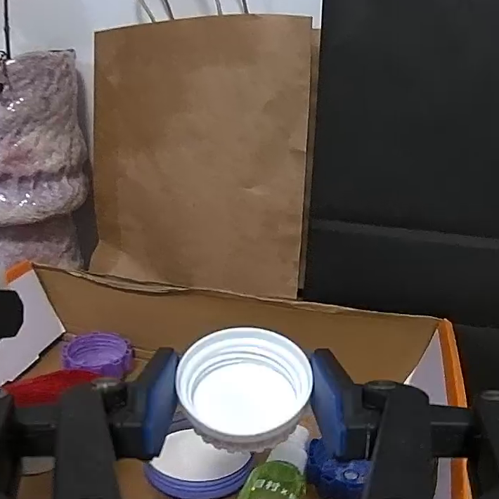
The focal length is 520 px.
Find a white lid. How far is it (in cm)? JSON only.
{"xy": [244, 395], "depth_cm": 13.4}
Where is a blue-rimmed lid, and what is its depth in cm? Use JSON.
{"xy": [198, 472], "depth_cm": 27.2}
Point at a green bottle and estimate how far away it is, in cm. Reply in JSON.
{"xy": [279, 482], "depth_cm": 24.5}
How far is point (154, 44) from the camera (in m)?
0.41
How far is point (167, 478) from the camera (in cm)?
26.5
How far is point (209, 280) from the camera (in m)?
0.42
